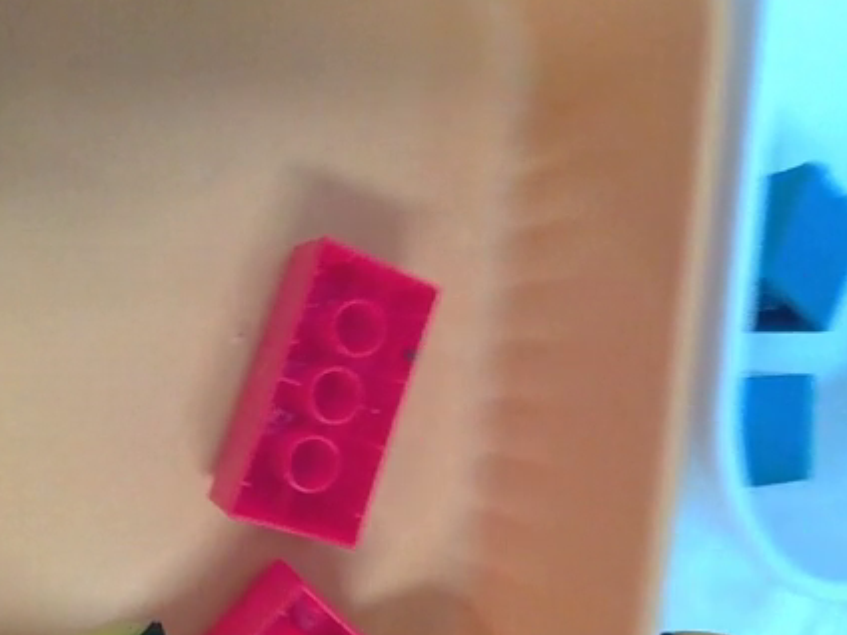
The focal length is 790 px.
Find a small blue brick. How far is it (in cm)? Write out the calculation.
Position in the image: (776, 402)
Endpoints: (778, 376), (778, 482)
Apparent span = 482 - 376 = 106 px
Physical span ≈ 3.1 cm
Distance = focal length · physical span / apparent span = 790 · 3.1 / 106 = 23.1 cm
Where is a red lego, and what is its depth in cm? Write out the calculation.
Position in the image: (302, 454)
Endpoints: (277, 528), (366, 256)
Apparent span = √((366 - 277)² + (528 - 256)²) = 286 px
Physical span ≈ 6.3 cm
Distance = focal length · physical span / apparent span = 790 · 6.3 / 286 = 17.4 cm
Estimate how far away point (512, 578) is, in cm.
20.2
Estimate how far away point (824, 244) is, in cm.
22.8
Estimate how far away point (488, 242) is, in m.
0.212
